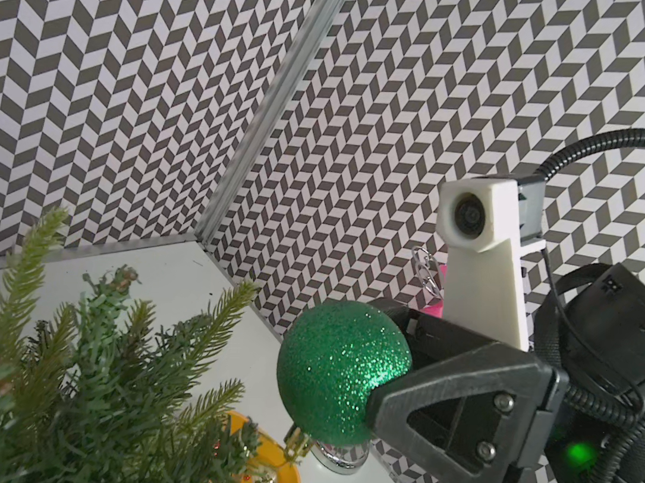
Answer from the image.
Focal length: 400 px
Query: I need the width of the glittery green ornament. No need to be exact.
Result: I'd say 4 centimetres.
